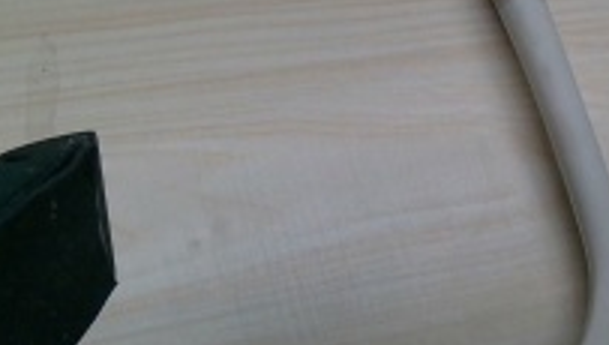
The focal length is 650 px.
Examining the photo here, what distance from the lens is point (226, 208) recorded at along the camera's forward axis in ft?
0.660

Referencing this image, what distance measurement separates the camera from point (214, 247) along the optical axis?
0.195m

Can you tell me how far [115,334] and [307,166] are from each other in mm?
73

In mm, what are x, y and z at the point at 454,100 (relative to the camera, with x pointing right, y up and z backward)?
(51, 24, -215)

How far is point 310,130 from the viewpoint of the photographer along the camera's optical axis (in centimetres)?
21.2

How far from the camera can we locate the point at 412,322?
18.1 centimetres

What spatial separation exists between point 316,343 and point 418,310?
0.030 metres

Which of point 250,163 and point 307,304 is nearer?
point 307,304

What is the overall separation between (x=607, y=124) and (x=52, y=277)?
0.605ft

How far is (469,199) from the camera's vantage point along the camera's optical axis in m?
0.198

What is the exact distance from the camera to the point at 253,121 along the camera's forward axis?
0.705ft

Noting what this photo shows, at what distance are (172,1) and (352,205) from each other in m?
0.104

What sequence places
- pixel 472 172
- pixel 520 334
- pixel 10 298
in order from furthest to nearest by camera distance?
1. pixel 472 172
2. pixel 520 334
3. pixel 10 298

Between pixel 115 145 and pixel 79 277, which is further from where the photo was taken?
pixel 115 145

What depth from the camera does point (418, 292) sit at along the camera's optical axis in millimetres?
185

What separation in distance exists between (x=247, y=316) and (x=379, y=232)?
45mm

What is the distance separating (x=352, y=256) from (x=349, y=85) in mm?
61

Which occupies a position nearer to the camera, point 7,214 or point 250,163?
point 7,214

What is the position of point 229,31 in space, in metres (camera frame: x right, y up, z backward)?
(-0.026, 0.050, -0.233)

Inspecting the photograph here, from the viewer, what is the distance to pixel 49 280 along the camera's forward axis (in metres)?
0.081

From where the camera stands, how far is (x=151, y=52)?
0.230m

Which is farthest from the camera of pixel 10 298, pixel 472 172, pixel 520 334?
pixel 472 172

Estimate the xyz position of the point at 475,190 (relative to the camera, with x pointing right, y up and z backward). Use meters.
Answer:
(0.053, -0.006, -0.199)
